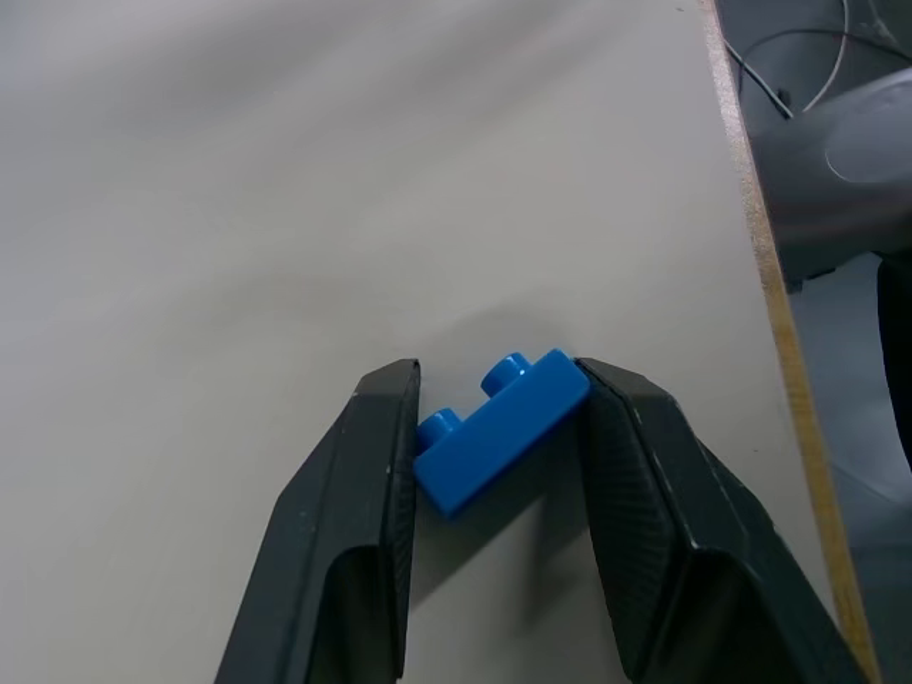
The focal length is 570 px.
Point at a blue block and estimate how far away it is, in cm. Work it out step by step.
Position in the image: (466, 452)
Edge pixels: (420, 484), (566, 355)
Size in the image = sqrt((566 - 420)^2 + (484 - 355)^2) = 195 px
Real size ≈ 3.4 cm
Distance from the camera = focal length * real size / size in the image = 570 * 3.4 / 195 = 9.9 cm
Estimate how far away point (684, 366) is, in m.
0.100
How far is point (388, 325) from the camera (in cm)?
11.3
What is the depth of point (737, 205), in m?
0.120
